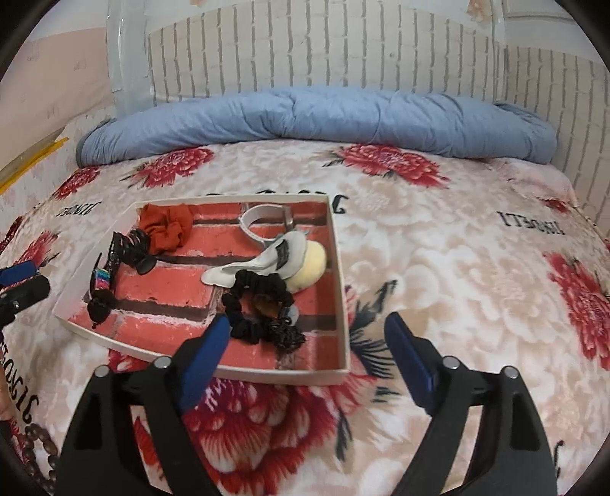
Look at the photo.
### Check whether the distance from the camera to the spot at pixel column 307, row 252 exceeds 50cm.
no

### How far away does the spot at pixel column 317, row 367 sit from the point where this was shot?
17.2cm

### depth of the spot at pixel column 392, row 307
21.6cm

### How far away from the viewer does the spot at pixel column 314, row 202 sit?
32.2cm

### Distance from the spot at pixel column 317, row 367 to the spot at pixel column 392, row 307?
9.6cm

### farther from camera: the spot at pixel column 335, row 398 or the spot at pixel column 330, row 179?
the spot at pixel column 330, row 179

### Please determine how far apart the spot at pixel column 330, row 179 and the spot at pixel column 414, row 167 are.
23.6cm

